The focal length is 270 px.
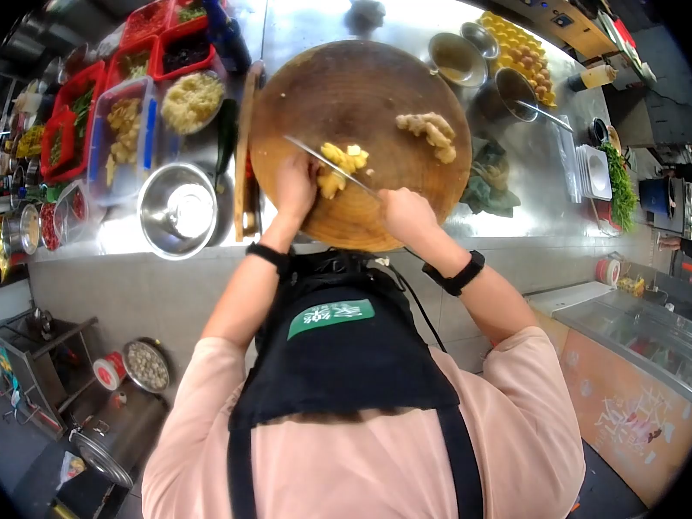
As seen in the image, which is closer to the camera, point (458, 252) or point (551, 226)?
point (458, 252)

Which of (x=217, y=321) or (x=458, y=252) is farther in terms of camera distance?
(x=458, y=252)

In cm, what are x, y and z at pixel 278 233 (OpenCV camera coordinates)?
(-10.7, -4.2, 41.3)

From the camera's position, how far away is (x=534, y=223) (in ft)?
2.189

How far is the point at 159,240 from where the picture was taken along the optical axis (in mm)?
480

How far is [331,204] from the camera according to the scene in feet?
1.598

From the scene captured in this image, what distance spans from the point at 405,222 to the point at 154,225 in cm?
53.0

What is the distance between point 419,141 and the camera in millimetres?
509

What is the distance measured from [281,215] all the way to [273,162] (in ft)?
0.503

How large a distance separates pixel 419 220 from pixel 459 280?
0.105 metres

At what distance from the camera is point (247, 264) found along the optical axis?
366 millimetres

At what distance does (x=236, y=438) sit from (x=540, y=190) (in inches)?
36.69

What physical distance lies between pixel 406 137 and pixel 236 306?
455 millimetres

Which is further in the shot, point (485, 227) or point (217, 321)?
point (485, 227)

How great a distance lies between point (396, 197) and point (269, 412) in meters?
0.325

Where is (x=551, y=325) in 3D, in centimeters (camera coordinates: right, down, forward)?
(133.2, 42.3, 129.7)

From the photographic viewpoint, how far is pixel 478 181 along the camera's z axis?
1.873ft

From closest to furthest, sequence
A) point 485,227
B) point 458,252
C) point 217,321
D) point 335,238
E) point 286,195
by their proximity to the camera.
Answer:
point 217,321, point 458,252, point 286,195, point 335,238, point 485,227

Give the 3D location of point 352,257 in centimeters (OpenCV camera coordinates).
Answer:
(1.2, -0.4, 49.4)

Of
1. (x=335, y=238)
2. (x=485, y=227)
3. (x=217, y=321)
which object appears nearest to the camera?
(x=217, y=321)

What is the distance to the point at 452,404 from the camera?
0.201m

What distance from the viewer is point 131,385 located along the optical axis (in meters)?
1.321

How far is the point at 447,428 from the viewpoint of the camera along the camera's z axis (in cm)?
17.8
